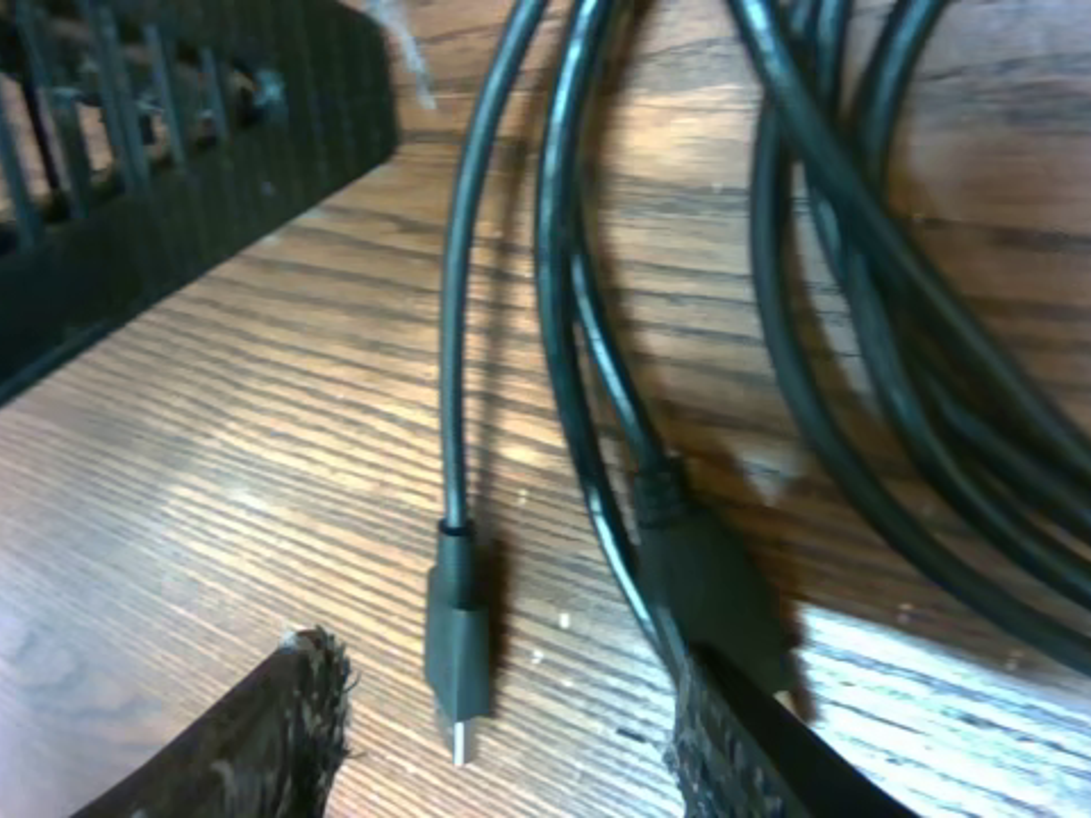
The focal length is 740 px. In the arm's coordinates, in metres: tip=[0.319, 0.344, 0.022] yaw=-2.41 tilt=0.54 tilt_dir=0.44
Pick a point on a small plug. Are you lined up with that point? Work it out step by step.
Small plug: at (457, 612)
Spot straight below the gripper: (612, 574)
Offset right in the picture ≈ -0.025 m
Offset up in the picture ≈ -0.010 m
Picture right, in the arm's axes = (cos(yaw), sin(yaw)) = (cos(-2.41), sin(-2.41)) = (-0.744, -0.668)
Picture up, in the arm's axes = (-sin(yaw), cos(yaw)) = (0.668, -0.744)
Move = offset right · picture right + offset up · picture up = -0.025 · (-0.744, -0.668) + (-0.010) · (0.668, -0.744) = (0.012, 0.024) m
New position = tip + move = (0.319, 0.344) + (0.012, 0.024) = (0.331, 0.368) m
Distance to move = √(0.012² + 0.024²) = 0.027 m
Lined up (within 0.02 m)? 0.027 ≥ 0.02, so no
